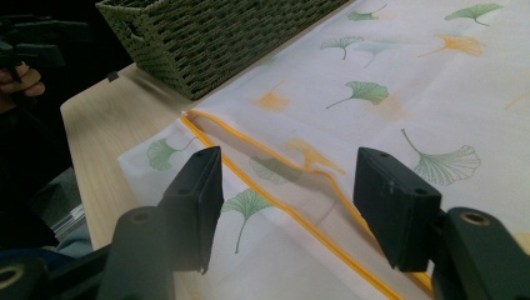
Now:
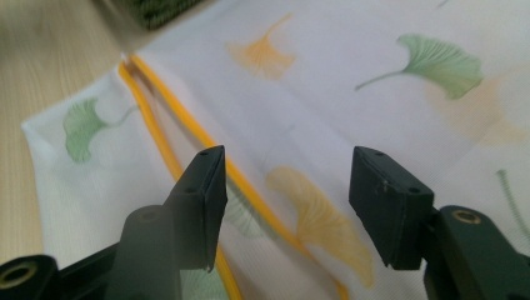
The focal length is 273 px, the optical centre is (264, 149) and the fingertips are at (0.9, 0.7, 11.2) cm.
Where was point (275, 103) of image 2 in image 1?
[283, 122]
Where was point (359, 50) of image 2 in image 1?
[325, 92]
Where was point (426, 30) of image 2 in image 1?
[360, 78]
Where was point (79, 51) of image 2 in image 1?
[144, 118]
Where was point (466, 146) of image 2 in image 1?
[385, 123]
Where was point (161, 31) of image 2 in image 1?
[203, 98]
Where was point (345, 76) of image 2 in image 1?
[320, 104]
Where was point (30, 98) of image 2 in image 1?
[113, 147]
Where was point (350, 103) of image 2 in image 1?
[324, 115]
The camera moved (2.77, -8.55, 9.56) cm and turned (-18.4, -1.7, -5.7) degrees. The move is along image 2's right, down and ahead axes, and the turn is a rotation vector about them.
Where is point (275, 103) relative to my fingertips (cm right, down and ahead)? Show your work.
In image 1: (283, 122)
Lens distortion: small
Corrected for the turn = (283, 122) rotated by (18.4, 1.7, 5.7) degrees = (301, 30)
Shift in y = 30 - 103 = -73 px
Pixels from centre = 30 - 149 = -119 px
Depth = (focal length * move down - pixels from centre * move ahead) / shift = (273 * (-8.55) - (-119) * 9.56) / (-73) = (-2334.15 - (-1137.64)) / (-73) = -1196.51 / (-73) = 16.4 cm
Right of the camera = (x - centre x) * depth / focal length = (275 - 264) * 16.4 / 273 = 0.7 cm
Down from the camera = (y - centre y) * depth / focal length = (103 - 149) * 16.4 / 273 = -2.8 cm
Offset = (right, down, depth) - fingertips = (0.7, -2.8, 16.4) - (0.9, 0.7, 11.2) = (-0.2, -3.5, 5.2) cm
If I closed now, would that point be between the fingertips? no
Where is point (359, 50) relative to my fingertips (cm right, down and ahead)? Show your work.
In image 1: (325, 92)
Lens distortion: small
Corrected for the turn = (325, 92) rotated by (18.4, 1.7, 5.7) degrees = (353, -2)
Shift in y = -2 - 50 = -52 px
Pixels from centre = -2 - 149 = -151 px
Depth = (focal length * move down - pixels from centre * move ahead) / shift = (273 * (-8.55) - (-151) * 9.56) / (-52) = (-2334.15 - (-1443.56)) / (-52) = -890.59 / (-52) = 17.1 cm
Right of the camera = (x - centre x) * depth / focal length = (359 - 264) * 17.1 / 273 = 6.0 cm
Down from the camera = (y - centre y) * depth / focal length = (50 - 149) * 17.1 / 273 = -6.2 cm
Offset = (right, down, depth) - fingertips = (6.0, -6.2, 17.1) - (0.9, 0.7, 11.2) = (5.1, -6.9, 5.9) cm
If I closed now, would that point be between the fingertips? no
